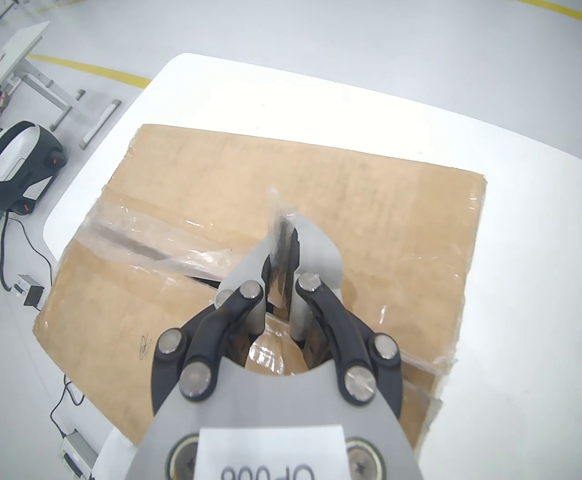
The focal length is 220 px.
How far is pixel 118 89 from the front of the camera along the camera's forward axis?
176.8cm

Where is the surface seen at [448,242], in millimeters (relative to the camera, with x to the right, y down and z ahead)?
(100, 7, 126)

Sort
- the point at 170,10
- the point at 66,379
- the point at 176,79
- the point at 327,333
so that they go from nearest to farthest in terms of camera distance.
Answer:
the point at 327,333
the point at 176,79
the point at 66,379
the point at 170,10

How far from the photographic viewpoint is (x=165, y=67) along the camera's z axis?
0.560 meters

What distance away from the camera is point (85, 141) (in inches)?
63.00

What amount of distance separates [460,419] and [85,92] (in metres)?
3.061

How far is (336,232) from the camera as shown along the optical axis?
149mm

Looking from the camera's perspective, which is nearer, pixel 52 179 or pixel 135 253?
pixel 135 253

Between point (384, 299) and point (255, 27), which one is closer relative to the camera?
point (384, 299)

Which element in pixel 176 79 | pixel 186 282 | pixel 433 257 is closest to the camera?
pixel 433 257

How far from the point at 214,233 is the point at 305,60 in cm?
166.0

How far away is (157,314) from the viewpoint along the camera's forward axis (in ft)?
0.545

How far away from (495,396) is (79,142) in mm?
2515

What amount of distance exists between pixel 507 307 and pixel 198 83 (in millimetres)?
716

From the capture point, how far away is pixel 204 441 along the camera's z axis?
0.151 feet

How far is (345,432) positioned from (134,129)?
2.194 ft

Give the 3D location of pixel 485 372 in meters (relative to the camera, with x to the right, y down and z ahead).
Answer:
(0.233, 0.164, 0.224)

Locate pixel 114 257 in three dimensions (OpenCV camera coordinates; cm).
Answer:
(-15.1, 2.4, 19.0)

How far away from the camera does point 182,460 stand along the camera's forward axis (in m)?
0.045

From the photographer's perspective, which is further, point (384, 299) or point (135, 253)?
point (135, 253)

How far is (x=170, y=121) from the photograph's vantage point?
0.493 m

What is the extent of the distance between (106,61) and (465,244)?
10.478ft

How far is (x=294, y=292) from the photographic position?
87 millimetres
